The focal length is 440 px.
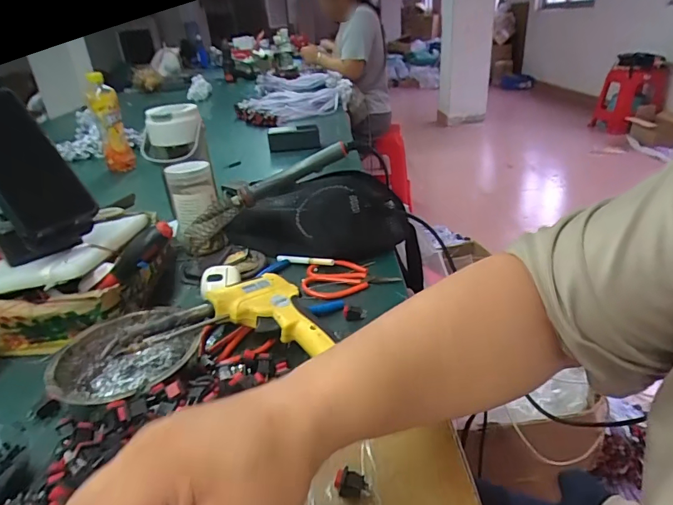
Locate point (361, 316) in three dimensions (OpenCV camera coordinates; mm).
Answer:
(27, 68, 468)

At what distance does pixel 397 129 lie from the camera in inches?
84.25

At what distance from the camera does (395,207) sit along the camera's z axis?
61.4cm

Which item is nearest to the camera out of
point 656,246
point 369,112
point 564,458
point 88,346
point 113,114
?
point 656,246

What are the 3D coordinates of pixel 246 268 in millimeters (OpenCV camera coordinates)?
(-113, 20, 546)

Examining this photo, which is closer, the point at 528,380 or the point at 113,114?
the point at 528,380

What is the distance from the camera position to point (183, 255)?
2.065 feet

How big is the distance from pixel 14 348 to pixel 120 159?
0.662 m

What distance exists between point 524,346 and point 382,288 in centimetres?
22.5

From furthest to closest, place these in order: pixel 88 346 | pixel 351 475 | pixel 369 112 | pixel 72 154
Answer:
pixel 369 112 → pixel 72 154 → pixel 88 346 → pixel 351 475

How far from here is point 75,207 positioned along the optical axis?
455mm

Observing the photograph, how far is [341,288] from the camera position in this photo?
514 millimetres

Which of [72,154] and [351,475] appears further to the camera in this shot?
[72,154]

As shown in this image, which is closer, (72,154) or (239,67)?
(72,154)

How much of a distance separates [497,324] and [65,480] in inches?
11.75

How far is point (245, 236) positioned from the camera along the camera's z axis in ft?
2.009

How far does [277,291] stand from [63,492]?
0.775ft

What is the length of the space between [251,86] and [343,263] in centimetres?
196.5

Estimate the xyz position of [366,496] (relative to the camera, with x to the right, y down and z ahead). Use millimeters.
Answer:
(20, 164, 294)

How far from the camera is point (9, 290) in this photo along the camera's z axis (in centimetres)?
42.0

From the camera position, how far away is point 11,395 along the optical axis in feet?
1.349

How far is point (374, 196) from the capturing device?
1.984ft

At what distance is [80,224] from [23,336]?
0.124m
